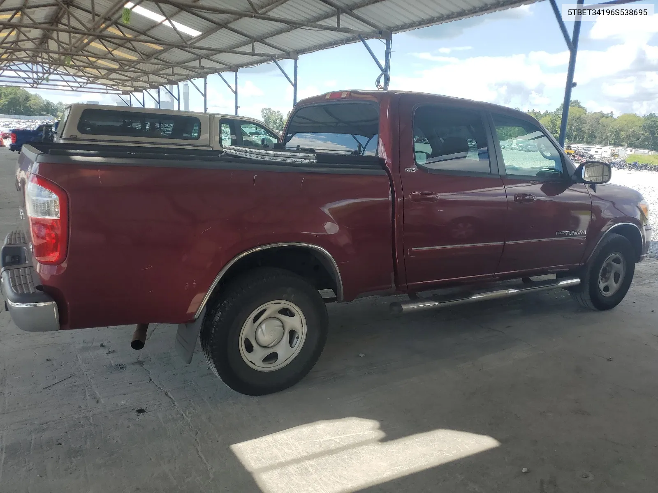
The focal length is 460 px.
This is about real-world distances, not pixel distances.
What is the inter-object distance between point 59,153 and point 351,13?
10.3 metres

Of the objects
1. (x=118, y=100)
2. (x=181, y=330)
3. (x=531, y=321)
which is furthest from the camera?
(x=118, y=100)

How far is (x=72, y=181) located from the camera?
215cm

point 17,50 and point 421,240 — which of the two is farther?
point 17,50

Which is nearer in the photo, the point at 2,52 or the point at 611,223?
the point at 611,223

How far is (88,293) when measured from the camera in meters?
2.32

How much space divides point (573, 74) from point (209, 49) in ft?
42.4

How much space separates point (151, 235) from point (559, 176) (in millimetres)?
3602

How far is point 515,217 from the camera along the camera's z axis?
384 cm

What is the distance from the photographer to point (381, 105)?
3.33 metres

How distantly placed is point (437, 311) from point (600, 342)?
1.45 metres

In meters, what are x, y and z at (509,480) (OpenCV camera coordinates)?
(0.90, 1.17, 2.30)

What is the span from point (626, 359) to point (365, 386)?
2.26 meters

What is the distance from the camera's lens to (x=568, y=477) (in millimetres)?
2340

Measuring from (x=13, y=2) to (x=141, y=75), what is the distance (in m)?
13.8

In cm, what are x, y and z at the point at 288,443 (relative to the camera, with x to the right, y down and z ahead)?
(-22, 108, 251)

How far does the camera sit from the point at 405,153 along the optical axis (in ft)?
10.7

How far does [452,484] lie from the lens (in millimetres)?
2250

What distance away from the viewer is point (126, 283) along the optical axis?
2383mm

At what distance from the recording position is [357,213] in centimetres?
301

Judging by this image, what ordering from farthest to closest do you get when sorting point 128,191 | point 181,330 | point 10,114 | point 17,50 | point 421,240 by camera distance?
point 10,114
point 17,50
point 421,240
point 181,330
point 128,191

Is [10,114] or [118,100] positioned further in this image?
[10,114]

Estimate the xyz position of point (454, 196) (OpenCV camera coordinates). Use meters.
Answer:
(0.95, -0.38, 3.46)
